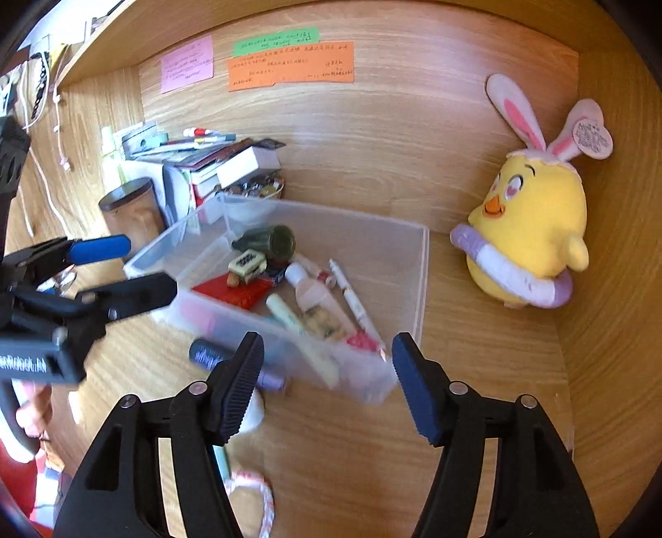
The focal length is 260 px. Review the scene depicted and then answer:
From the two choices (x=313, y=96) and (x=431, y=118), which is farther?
(x=313, y=96)

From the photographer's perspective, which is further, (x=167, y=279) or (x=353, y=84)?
(x=353, y=84)

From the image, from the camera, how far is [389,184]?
35.2cm

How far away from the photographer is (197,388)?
7.0cm

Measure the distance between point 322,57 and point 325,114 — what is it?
89 millimetres

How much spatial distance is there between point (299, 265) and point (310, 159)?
7.62 inches

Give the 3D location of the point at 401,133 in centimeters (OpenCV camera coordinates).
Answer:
(10.1, -19.2, 30.0)

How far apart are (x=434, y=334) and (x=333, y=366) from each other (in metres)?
0.127

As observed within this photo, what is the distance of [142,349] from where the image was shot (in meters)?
0.211

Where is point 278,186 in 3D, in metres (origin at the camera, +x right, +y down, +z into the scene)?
(-0.071, -0.131, 0.357)

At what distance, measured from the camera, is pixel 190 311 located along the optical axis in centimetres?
18.6

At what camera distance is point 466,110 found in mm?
243

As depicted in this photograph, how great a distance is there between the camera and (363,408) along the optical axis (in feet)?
0.588

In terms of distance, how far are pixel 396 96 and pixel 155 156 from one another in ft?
1.198

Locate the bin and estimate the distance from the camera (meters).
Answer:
[424,268], 0.191 meters

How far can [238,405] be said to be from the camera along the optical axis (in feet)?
0.248

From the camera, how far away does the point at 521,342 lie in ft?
0.697

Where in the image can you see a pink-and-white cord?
[265, 496]

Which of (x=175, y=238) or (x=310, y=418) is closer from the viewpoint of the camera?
(x=310, y=418)
